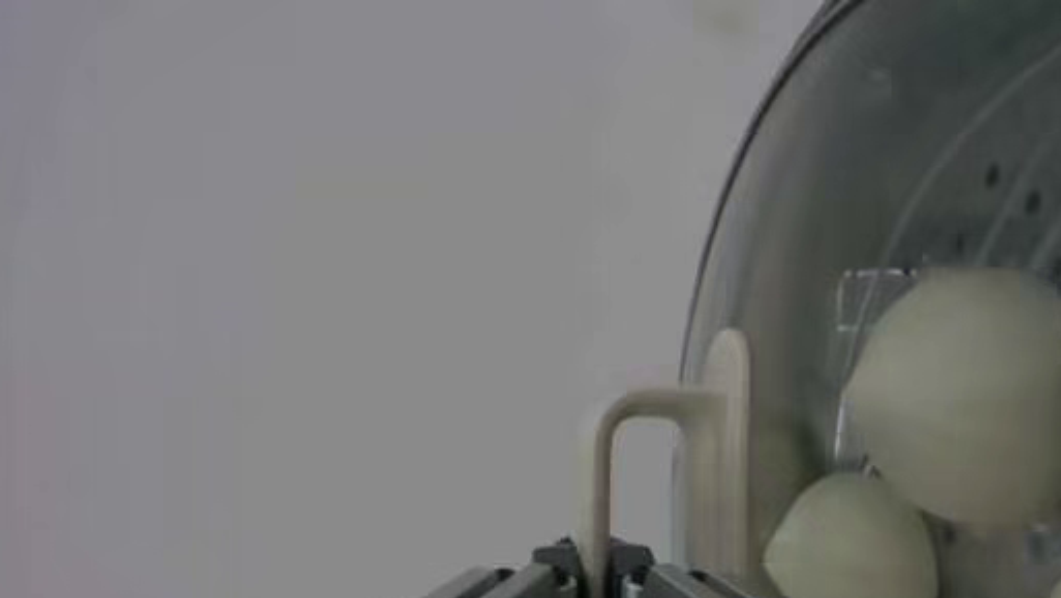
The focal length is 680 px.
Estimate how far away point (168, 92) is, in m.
0.506
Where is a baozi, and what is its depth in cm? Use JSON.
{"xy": [975, 394], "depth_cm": 18.0}
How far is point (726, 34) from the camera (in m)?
0.527
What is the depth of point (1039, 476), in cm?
17.8
